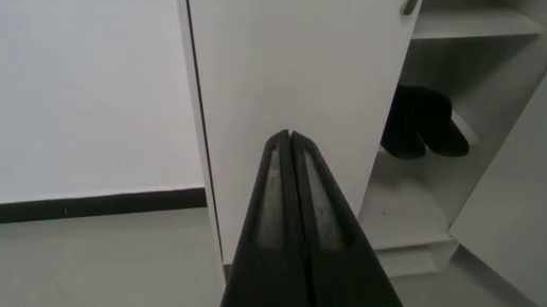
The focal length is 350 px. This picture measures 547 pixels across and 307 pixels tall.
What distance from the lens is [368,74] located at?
445 millimetres

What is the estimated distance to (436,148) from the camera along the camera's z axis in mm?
647

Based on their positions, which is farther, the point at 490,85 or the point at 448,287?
the point at 448,287

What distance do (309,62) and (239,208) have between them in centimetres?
27.5

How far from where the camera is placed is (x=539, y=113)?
0.554 m

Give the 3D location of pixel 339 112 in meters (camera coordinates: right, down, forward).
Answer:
(0.090, -0.056, 0.479)

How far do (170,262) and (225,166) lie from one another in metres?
0.486

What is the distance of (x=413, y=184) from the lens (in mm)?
890

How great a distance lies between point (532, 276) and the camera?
650mm

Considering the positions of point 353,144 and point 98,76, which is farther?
point 98,76

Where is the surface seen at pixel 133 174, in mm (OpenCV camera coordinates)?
(-367, 54, 888)

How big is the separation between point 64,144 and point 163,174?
0.798 ft

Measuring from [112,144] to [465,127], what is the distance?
2.577 ft

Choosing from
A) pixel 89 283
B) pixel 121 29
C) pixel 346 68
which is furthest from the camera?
pixel 89 283

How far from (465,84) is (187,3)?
0.607 meters

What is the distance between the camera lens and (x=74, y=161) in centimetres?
83.1

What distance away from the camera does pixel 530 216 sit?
61.6 cm

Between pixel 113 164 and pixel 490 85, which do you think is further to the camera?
pixel 113 164

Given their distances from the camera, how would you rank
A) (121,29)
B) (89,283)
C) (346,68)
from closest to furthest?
(346,68), (121,29), (89,283)

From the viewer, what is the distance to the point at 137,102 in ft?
2.475

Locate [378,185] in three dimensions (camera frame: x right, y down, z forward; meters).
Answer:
(0.266, 0.083, 0.883)

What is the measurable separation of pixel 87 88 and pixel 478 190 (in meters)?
0.821

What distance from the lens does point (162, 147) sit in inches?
33.29
